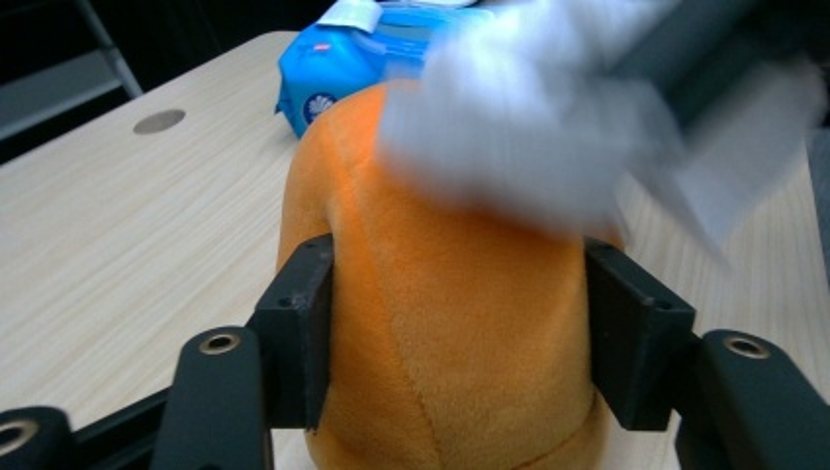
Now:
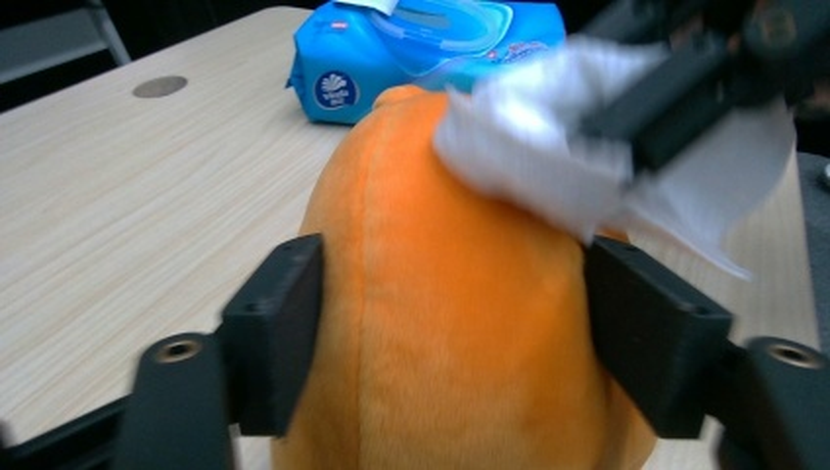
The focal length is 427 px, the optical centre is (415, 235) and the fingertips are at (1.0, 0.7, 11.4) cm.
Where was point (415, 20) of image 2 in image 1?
[398, 34]
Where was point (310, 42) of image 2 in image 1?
[294, 66]
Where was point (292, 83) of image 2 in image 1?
[281, 108]
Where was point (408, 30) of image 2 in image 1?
[390, 45]
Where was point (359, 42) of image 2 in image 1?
[342, 62]
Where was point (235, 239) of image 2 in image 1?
[229, 269]
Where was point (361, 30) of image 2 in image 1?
[343, 50]
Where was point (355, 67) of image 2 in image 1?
[339, 87]
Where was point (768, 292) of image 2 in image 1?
[779, 289]
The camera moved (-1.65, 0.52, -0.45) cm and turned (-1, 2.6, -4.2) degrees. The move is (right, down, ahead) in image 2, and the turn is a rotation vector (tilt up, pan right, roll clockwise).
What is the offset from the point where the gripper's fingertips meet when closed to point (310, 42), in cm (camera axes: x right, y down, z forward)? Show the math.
Same point in image 1: (294, 66)
Lens distortion: small
With the camera's turn undone = (294, 66) rotated by (1, -2.6, 4.2) degrees = (285, 46)
Parallax in x = 285 - 310 = -25 px
Pixels from centre = 285 - 415 = -130 px
Depth = (focal length * move right - pixels from centre * move ahead) / parallax = (427 * (-1.65) - (-130) * (-0.45)) / (-25) = (-704.55 - 58.5) / (-25) = -763.05 / (-25) = 30.5 cm
Right of the camera ≈ -7.6 cm
Down from the camera ≈ -14.0 cm
Offset = (right, down, depth) - fingertips = (-7.6, -14.0, 30.5) - (1.0, 0.7, 11.4) = (-8.6, -14.7, 19.1) cm
Between the fingers? no
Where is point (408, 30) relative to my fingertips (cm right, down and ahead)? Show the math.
Same point in image 1: (390, 45)
Lens distortion: small
With the camera's turn undone = (390, 45) rotated by (1, -2.6, 4.2) degrees = (385, 33)
Parallax in x = 385 - 408 = -23 px
Pixels from centre = 385 - 415 = -30 px
Depth = (focal length * move right - pixels from centre * move ahead) / parallax = (427 * (-1.65) - (-30) * (-0.45)) / (-23) = (-704.55 - 13.5) / (-23) = -718.05 / (-23) = 31.2 cm
Right of the camera = (x - centre x) * depth / focal length = (408 - 415) * 31.2 / 427 = -0.5 cm
Down from the camera = (y - centre y) * depth / focal length = (30 - 235) * 31.2 / 427 = -15.0 cm
Offset = (right, down, depth) - fingertips = (-0.5, -15.0, 31.2) - (1.0, 0.7, 11.4) = (-1.5, -15.7, 19.8) cm
Between the fingers? no
